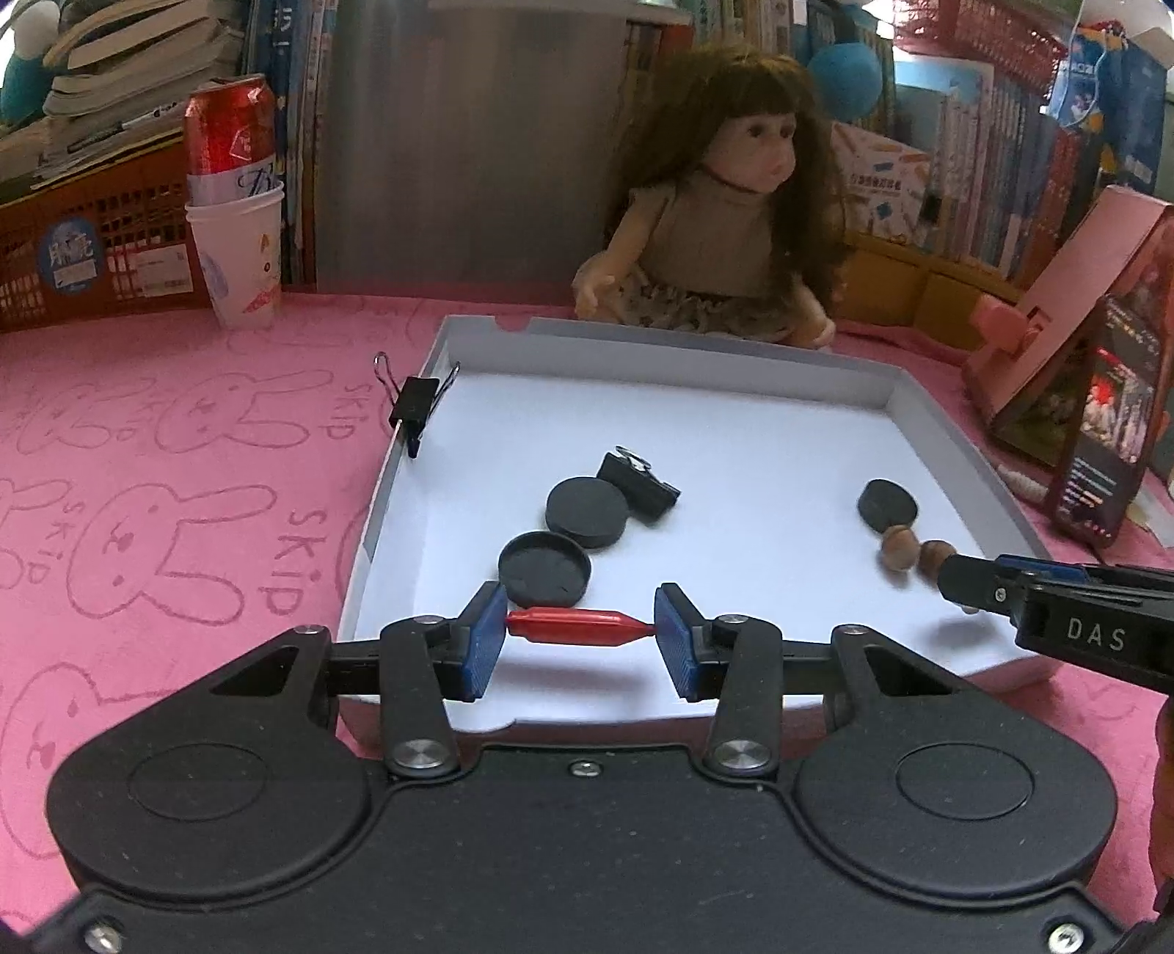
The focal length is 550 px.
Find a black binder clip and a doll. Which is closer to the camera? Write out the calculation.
Black binder clip: pixel (637, 481), depth ≈ 23.5 cm
Doll: pixel (723, 213), depth ≈ 33.5 cm
Comparison: 23.5 < 33.5
Closer to the camera: black binder clip
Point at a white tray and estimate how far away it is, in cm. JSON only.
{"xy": [734, 345], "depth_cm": 31.8}
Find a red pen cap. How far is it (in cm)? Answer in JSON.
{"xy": [580, 625], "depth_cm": 13.9}
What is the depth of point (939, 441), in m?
0.291
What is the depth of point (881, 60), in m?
0.364
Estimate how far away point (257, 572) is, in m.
0.185
